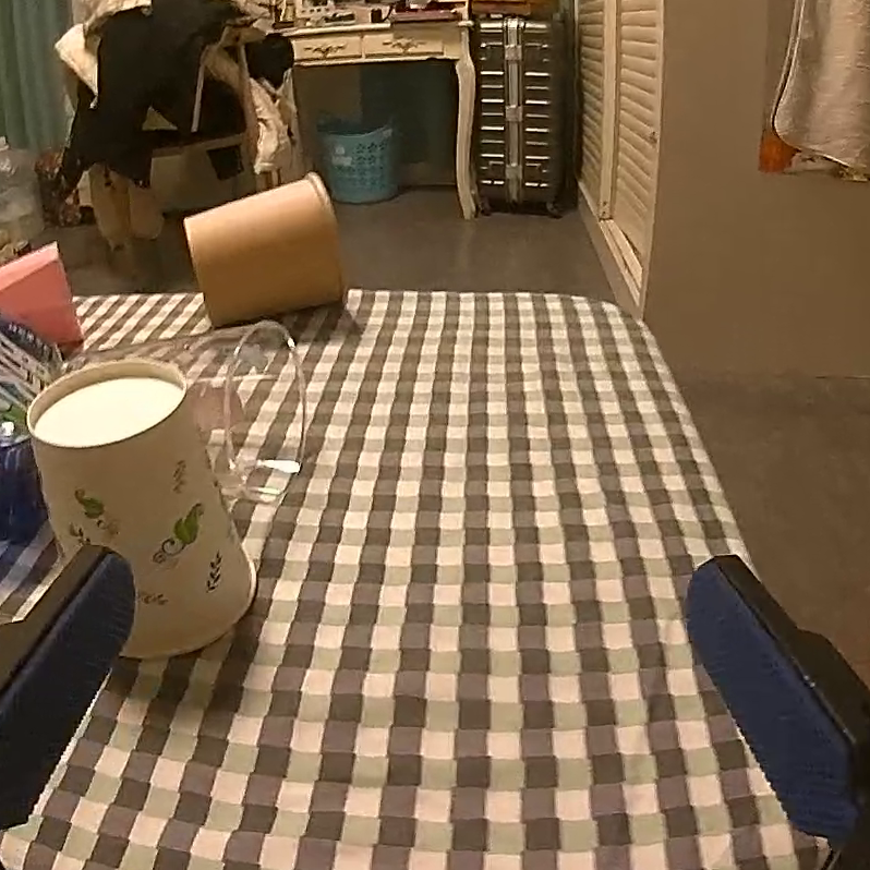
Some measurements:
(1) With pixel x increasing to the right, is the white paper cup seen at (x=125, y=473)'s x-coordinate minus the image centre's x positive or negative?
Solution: negative
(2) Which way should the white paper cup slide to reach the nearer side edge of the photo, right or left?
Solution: left
